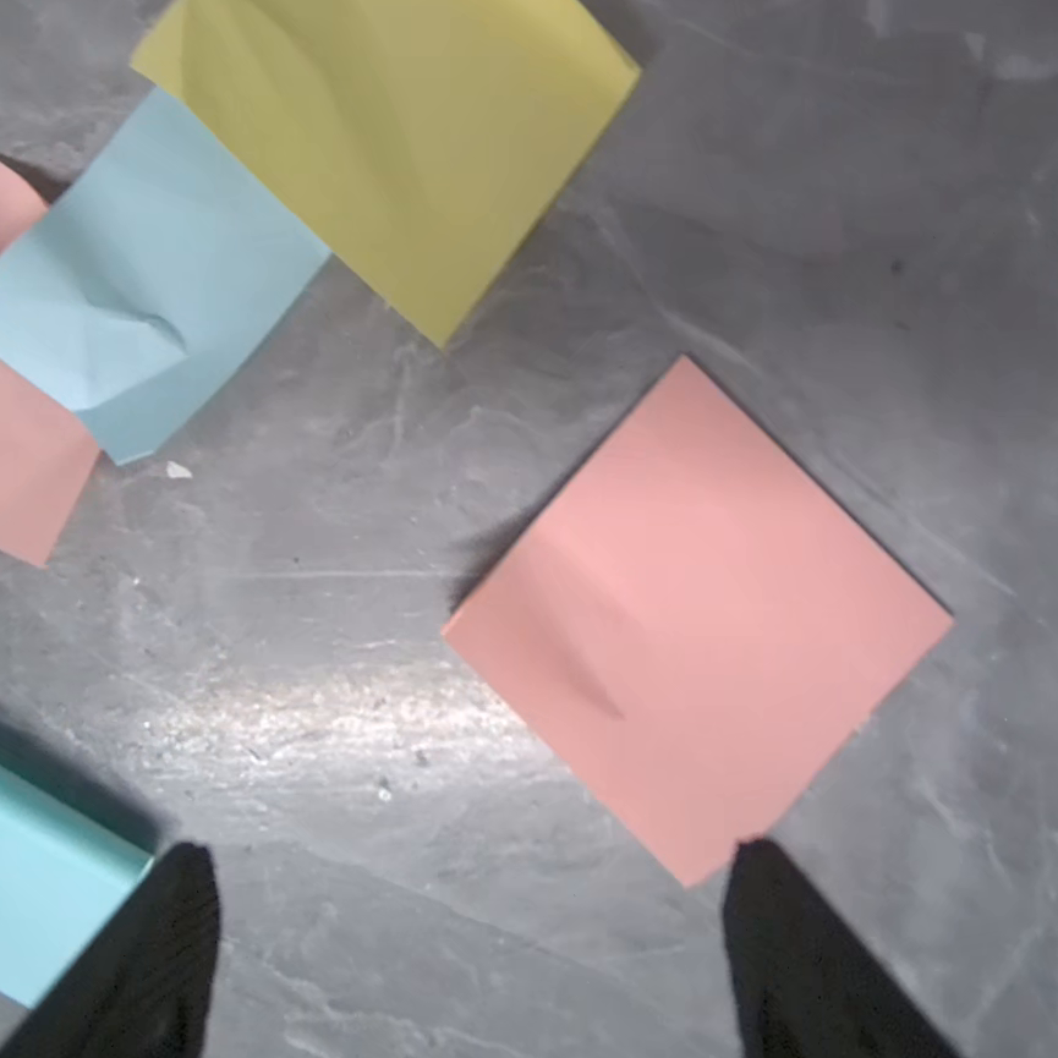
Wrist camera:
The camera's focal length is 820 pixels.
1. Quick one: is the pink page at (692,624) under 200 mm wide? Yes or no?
yes
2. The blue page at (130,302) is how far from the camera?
I'd estimate 180 mm.
